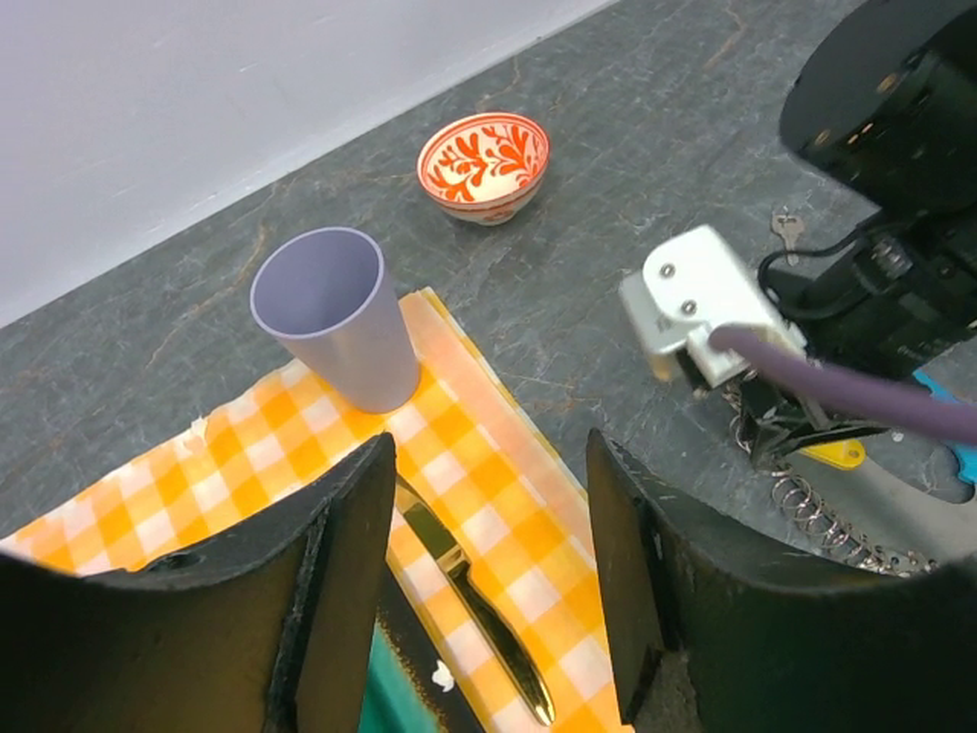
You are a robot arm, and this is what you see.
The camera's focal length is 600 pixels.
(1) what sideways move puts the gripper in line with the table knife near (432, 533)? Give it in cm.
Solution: It's 4.2 centimetres left.
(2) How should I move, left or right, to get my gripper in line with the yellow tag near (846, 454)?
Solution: That's right.
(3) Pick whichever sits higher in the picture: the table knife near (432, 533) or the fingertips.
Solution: The fingertips are higher in the picture.
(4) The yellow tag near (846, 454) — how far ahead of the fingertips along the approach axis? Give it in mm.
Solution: 117 millimetres in the pointing direction.
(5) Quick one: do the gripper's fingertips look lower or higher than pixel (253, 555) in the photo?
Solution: In the photo, the gripper's fingertips appear higher than pixel (253, 555).
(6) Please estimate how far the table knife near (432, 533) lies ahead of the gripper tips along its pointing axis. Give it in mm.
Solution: 91 millimetres forward.
